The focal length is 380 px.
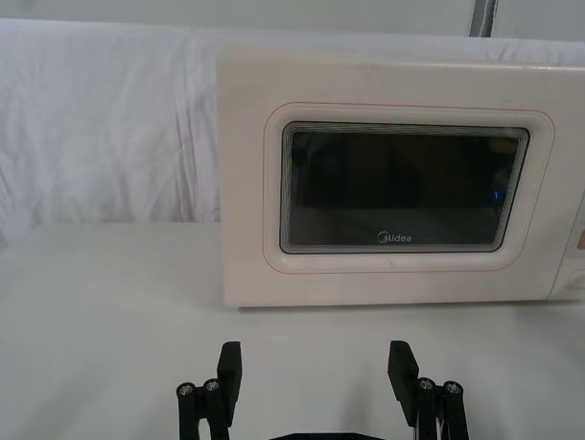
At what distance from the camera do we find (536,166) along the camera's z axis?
1.150 feet

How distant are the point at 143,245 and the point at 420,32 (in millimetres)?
746

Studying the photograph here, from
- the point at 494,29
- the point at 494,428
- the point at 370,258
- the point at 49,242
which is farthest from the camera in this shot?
the point at 494,29

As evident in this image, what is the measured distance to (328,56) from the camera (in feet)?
0.981

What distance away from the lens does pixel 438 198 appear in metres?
0.361

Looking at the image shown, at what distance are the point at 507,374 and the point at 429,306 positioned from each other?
0.103 metres

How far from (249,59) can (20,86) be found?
20.37 inches

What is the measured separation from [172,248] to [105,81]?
0.302m

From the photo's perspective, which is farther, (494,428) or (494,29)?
(494,29)

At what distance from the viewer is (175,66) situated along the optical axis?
614 mm

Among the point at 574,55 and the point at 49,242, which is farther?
the point at 574,55

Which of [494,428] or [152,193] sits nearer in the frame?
[494,428]

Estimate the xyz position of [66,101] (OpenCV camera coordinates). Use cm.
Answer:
(-36.9, -19.3, 61.7)

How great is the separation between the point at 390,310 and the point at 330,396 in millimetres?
135

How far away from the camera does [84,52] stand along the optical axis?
0.596 metres

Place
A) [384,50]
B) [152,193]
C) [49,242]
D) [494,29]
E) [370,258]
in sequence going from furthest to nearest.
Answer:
[494,29], [152,193], [384,50], [49,242], [370,258]

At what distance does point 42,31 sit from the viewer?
1.924ft

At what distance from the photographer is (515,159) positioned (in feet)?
1.149

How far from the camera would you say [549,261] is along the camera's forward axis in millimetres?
394

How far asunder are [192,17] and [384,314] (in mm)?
738

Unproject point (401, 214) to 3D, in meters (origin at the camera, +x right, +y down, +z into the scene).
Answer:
(0.105, -0.005, 0.365)

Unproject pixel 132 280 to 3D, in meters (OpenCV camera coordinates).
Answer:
(-0.197, 0.074, 0.467)

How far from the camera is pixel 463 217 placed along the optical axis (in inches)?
14.68
